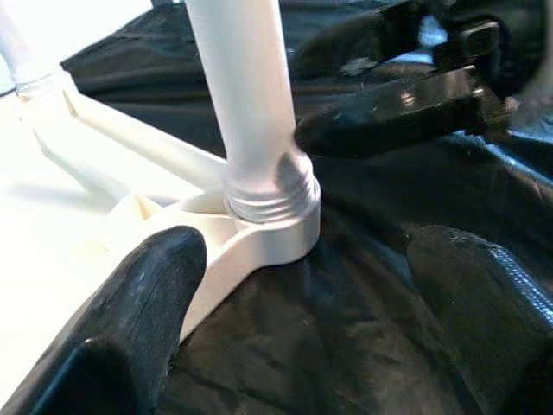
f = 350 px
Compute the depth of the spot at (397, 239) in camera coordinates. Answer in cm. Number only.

18.8

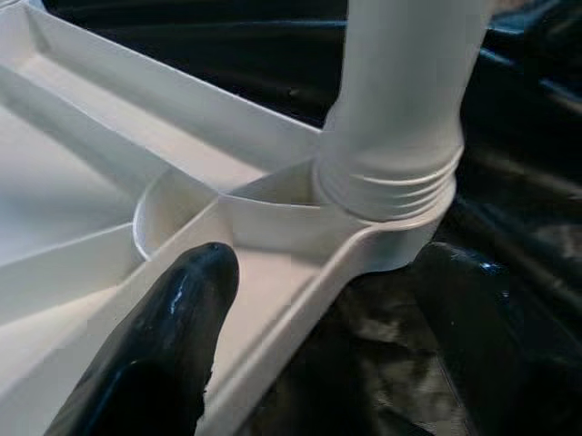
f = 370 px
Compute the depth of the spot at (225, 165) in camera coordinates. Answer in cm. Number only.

19.5

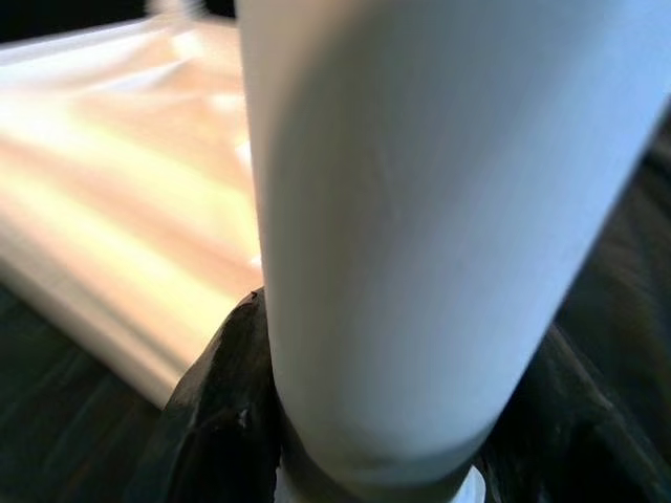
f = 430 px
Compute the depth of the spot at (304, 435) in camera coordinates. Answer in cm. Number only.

6.2

